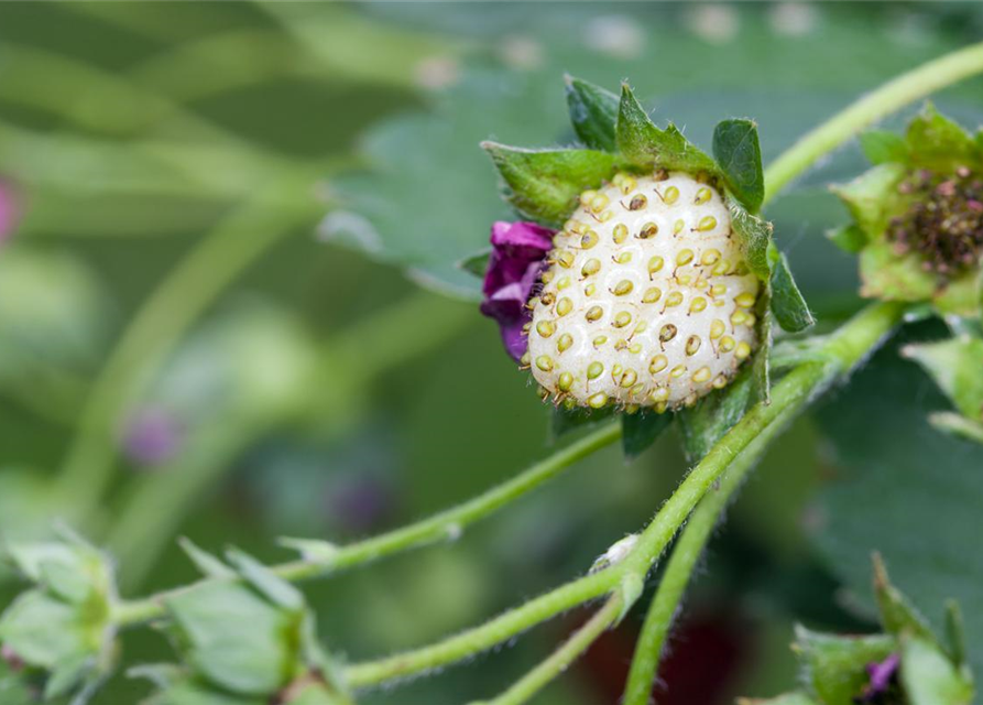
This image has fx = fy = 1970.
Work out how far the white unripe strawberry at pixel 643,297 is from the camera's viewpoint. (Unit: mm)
147 millimeters

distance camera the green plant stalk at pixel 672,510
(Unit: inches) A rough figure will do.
6 inches

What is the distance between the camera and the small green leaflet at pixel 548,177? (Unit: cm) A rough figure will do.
16 centimeters

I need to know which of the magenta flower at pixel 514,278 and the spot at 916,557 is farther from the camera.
The spot at 916,557

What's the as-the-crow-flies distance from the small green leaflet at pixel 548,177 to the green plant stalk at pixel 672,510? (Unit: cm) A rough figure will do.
3 centimeters

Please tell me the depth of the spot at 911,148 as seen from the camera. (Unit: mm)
164 millimeters

